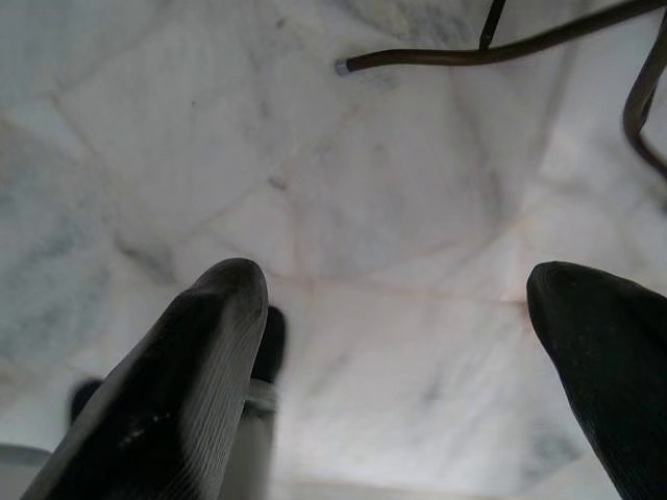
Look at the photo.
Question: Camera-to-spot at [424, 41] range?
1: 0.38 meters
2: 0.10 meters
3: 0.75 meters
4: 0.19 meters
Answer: 3

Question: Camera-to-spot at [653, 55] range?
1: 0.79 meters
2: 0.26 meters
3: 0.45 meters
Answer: 3

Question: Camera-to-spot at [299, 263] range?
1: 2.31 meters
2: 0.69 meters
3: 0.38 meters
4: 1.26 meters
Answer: 2

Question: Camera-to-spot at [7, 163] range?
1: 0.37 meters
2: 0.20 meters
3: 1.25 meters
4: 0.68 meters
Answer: 4

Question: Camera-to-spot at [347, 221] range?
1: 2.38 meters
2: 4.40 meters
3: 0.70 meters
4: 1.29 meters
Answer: 3

